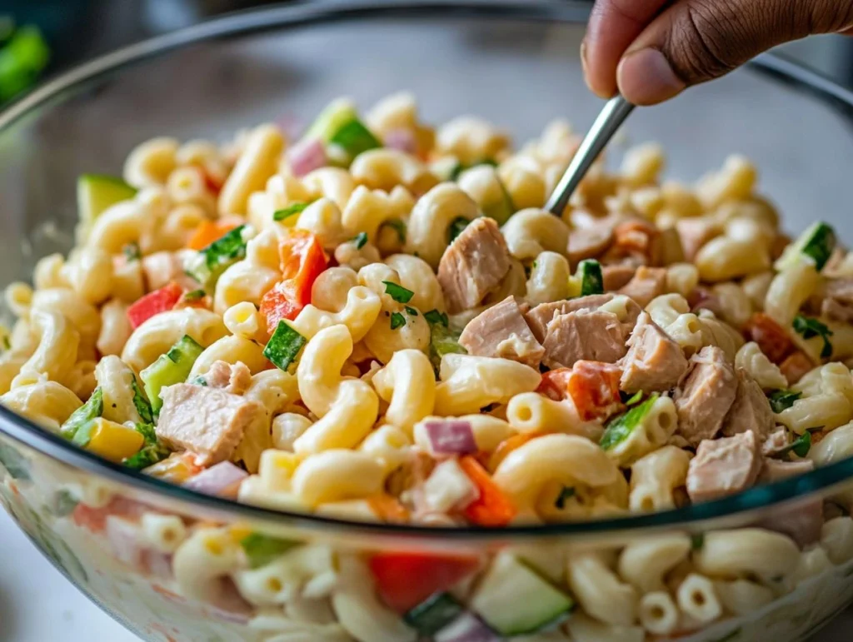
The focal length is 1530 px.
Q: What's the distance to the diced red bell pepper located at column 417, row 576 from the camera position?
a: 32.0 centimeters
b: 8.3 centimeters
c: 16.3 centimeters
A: a
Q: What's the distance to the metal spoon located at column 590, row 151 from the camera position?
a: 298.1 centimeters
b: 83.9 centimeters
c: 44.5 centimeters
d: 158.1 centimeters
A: c
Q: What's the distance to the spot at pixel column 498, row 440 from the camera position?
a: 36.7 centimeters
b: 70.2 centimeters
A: a
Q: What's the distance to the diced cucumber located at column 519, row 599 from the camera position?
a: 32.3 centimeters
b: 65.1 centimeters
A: a
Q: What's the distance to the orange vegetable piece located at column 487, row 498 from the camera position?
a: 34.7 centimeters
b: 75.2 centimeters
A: a
